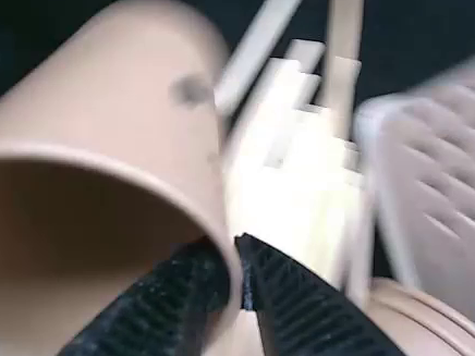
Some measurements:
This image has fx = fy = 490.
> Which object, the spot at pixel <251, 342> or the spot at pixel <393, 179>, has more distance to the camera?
spot at pixel <393, 179>
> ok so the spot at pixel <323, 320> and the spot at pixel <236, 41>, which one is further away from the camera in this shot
spot at pixel <236, 41>
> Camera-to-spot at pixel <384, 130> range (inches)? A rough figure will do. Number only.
9
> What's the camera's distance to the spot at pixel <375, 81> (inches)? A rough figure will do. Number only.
10
